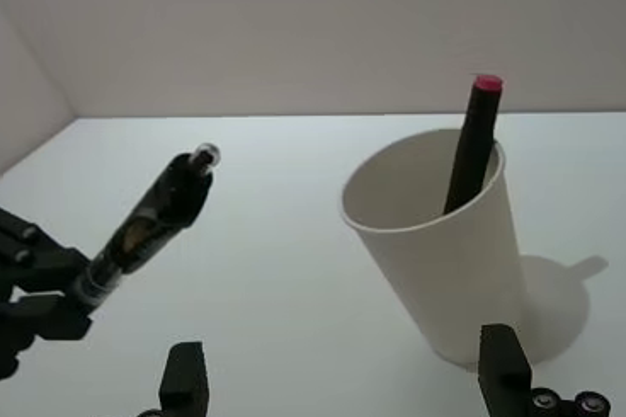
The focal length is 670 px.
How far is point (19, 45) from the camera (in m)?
0.942
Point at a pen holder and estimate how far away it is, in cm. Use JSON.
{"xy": [453, 266], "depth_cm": 34.7}
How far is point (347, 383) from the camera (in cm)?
42.0
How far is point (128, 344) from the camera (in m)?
0.538
